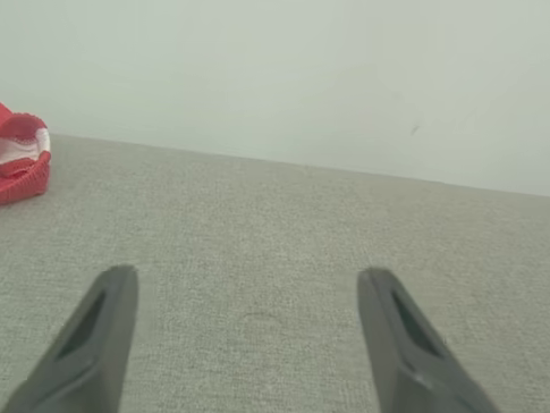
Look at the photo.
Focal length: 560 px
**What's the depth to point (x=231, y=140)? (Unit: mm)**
670

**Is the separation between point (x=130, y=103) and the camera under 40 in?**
yes

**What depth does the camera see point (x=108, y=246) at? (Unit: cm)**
30.9

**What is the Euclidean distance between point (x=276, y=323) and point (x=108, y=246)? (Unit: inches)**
4.3

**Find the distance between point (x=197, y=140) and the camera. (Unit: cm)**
66.7

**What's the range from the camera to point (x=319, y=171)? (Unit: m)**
0.482

